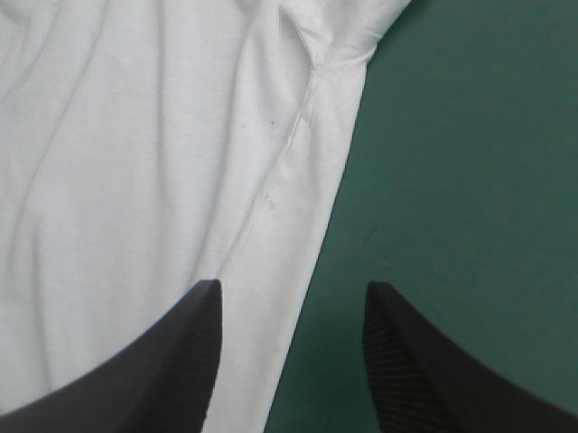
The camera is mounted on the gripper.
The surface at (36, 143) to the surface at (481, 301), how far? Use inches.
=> It comes to 13.8 in.
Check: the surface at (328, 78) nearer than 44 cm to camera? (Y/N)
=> Y
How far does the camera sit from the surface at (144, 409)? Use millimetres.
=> Around 64 mm.
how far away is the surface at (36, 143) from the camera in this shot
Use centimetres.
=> 35.8 cm.
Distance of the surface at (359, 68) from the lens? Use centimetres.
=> Around 34.4 cm.
